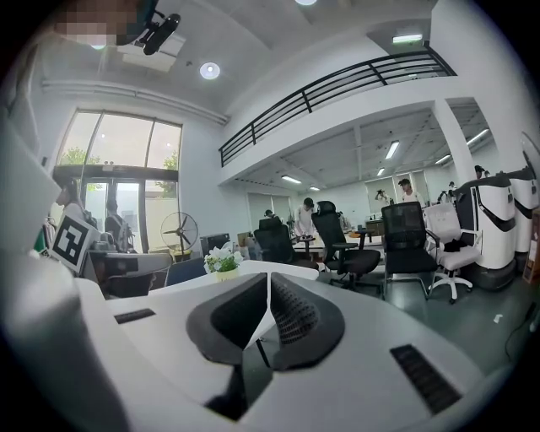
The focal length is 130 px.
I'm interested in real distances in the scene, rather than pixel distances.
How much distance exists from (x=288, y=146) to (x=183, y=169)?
289.3 centimetres

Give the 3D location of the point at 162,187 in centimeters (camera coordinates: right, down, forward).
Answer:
(-294.9, -69.6, 283.6)

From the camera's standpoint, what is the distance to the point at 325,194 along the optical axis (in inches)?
238.41

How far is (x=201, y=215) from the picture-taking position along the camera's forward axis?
3306mm

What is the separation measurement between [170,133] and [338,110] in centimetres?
452.3

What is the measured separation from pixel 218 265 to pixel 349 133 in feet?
10.306

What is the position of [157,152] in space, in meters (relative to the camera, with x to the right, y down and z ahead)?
(-3.212, -1.730, 2.706)

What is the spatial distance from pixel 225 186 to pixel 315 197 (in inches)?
175.94

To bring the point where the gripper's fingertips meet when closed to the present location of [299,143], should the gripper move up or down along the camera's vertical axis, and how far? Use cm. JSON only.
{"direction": "up", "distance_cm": 134.7}

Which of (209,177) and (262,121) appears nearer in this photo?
(262,121)

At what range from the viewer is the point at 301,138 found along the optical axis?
205.8 centimetres

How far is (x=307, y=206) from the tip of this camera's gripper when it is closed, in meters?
2.398

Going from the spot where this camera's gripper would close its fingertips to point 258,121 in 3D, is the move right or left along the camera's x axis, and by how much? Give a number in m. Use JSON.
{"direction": "left", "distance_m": 0.311}

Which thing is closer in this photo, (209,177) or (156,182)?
(156,182)

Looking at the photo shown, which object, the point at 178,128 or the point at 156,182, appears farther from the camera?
the point at 178,128

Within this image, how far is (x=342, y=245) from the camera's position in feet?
3.321

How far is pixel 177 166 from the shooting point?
315.4 cm

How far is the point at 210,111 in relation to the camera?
3.495m

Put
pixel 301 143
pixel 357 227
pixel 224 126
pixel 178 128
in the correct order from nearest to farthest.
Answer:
pixel 301 143
pixel 178 128
pixel 224 126
pixel 357 227

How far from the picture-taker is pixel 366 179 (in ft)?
15.904

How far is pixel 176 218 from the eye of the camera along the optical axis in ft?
9.898

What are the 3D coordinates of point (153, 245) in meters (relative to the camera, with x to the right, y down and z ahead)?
(-2.874, 0.786, 2.451)

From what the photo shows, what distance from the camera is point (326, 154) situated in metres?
3.105

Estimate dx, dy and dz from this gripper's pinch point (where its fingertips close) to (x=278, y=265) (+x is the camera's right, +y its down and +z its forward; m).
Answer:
(0.057, 0.267, 0.642)

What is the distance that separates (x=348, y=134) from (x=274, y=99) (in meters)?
1.971

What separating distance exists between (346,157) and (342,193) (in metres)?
2.690

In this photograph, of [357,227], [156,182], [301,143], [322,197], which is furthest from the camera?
[322,197]
